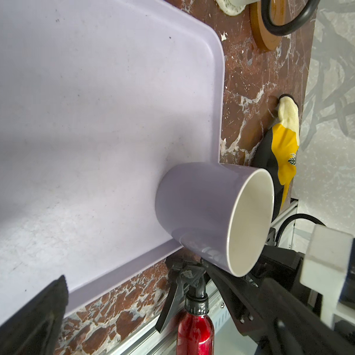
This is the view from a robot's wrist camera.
find the forward offset of the lavender mug at column 205, row 212 from the fingertips along the gripper's pointing direction
Report lengths in cm. Leave out the unit.
Answer: 6.8
Tell me the sideways distance I'd have to cover to line up with the lavender mug at column 205, row 212. Report lengths in cm.
Answer: right by 3.5
